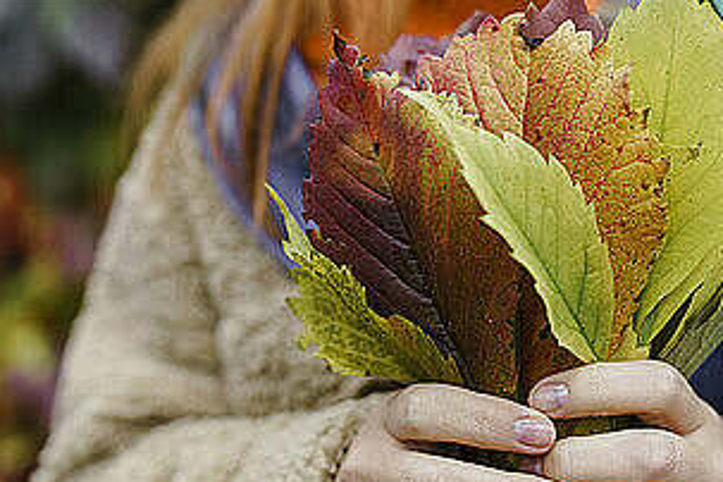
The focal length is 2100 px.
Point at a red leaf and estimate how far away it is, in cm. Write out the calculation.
Location: (411, 223)
Edges: (328, 68), (511, 394)
Size in the image = √((511 - 328)² + (394 - 68)²) = 374 px
Real size ≈ 13.0 cm
Distance from the camera = focal length · real size / size in the image = 2100 · 13.0 / 374 = 73.0 cm
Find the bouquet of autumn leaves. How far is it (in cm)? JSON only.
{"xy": [552, 201], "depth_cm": 70.0}
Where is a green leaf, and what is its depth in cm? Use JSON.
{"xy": [693, 130], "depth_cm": 73.1}
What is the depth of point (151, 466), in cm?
98.2
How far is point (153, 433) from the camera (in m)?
1.011
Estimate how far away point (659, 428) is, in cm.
77.0
